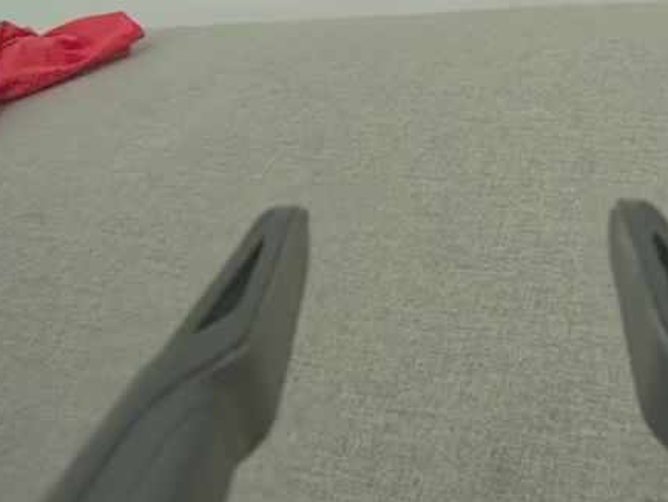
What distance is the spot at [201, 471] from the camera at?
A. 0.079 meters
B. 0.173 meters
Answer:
A
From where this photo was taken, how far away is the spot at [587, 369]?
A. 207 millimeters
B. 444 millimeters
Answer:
A
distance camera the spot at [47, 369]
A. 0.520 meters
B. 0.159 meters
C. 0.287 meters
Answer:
C
